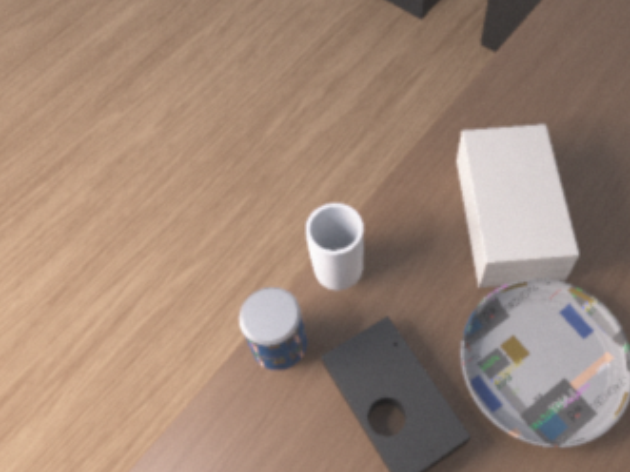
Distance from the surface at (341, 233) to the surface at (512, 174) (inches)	9.8
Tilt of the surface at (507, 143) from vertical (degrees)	90
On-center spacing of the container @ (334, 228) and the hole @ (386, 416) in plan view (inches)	8.8
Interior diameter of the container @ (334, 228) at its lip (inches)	2.5
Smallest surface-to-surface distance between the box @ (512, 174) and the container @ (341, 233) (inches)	6.1
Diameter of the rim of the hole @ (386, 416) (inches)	1.8
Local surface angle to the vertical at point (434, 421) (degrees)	90
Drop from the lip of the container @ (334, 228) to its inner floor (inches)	4.6
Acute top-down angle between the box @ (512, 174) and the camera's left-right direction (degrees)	87
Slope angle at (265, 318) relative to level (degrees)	0
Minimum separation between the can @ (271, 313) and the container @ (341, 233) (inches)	2.4
